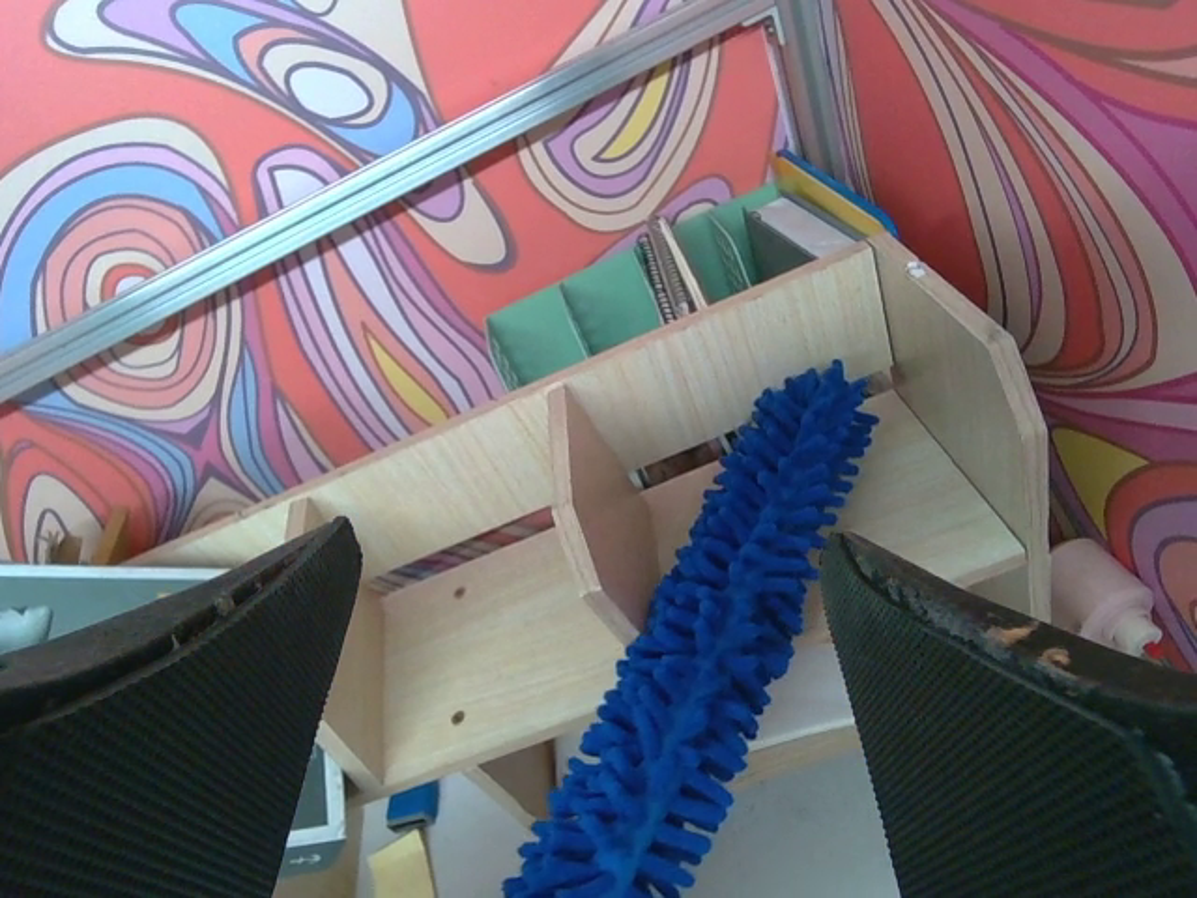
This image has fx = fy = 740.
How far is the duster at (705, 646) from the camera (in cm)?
33.4
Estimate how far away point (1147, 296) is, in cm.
38.8
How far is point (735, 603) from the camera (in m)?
0.340
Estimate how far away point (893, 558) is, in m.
0.122
